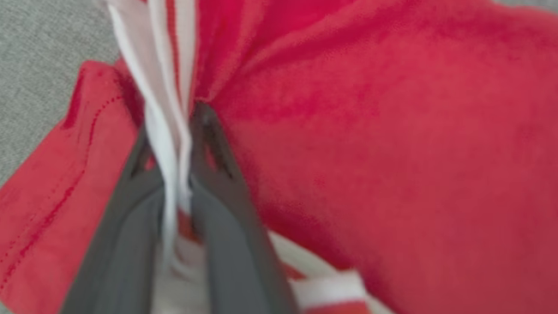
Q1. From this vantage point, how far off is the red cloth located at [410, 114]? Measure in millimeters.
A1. Depth: 128 millimeters.

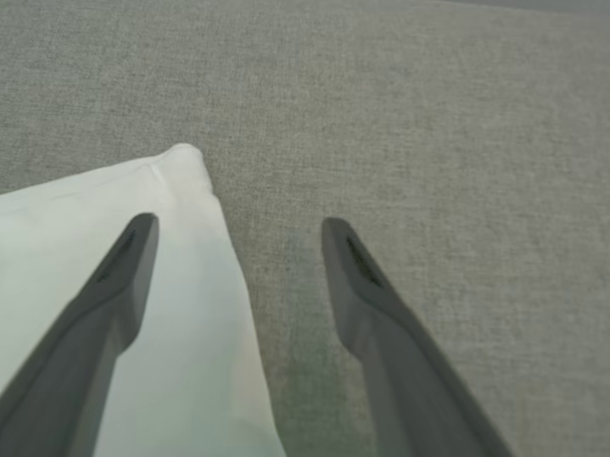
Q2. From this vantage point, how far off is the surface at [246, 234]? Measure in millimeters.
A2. Depth: 140 millimeters.

